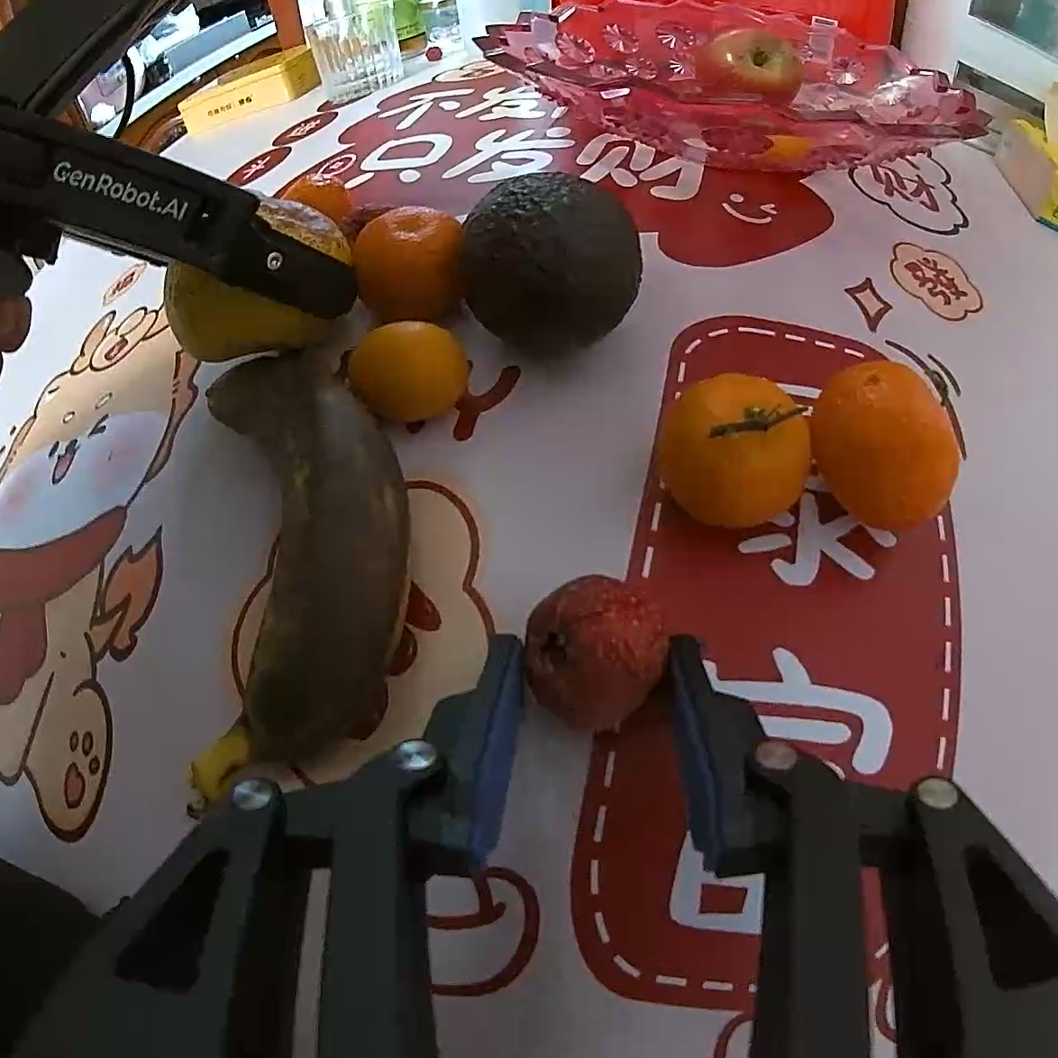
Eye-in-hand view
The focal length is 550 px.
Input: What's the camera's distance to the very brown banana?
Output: roughly 115 millimetres
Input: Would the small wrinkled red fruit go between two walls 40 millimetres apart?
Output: yes
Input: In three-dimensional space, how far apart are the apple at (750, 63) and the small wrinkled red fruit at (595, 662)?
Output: roughly 326 millimetres
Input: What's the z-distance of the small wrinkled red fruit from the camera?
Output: roughly 104 millimetres
